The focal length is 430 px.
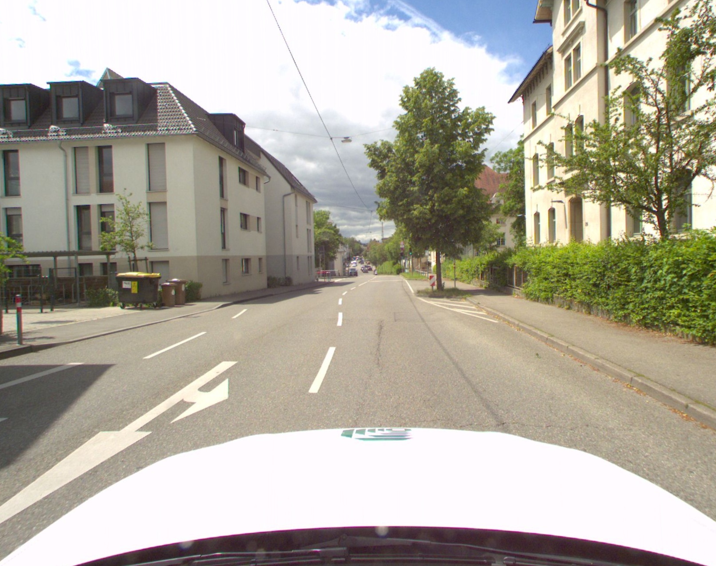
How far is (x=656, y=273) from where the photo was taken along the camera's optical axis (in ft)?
24.5

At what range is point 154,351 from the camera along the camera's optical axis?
8.15m

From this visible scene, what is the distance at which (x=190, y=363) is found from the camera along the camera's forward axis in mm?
7015

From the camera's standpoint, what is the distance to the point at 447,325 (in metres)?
10.9

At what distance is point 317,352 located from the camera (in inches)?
309

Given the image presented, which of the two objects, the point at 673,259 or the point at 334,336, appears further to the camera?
the point at 334,336

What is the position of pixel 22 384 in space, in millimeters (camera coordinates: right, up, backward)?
(-4505, -1334, -6009)

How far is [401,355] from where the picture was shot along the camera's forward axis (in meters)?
7.43

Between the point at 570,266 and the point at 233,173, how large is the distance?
20290 millimetres

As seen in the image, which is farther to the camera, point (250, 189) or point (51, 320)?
point (250, 189)

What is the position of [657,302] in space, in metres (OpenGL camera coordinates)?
(5.59, -0.36, -7.89)

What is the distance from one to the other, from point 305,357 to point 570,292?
8338 millimetres

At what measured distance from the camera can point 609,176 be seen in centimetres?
910

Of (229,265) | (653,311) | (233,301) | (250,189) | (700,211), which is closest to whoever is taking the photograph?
(653,311)

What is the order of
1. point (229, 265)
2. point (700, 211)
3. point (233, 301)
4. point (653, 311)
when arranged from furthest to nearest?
point (229, 265) → point (233, 301) → point (700, 211) → point (653, 311)

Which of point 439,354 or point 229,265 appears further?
point 229,265

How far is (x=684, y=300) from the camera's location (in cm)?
710

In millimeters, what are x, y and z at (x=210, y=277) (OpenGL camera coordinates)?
(-7598, 274, -22495)

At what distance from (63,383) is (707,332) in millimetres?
9504

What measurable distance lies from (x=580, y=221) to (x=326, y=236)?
47.4 m

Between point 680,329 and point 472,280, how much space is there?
68.3 feet

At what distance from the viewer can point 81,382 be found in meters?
6.08

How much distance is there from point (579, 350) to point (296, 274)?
33.8 meters
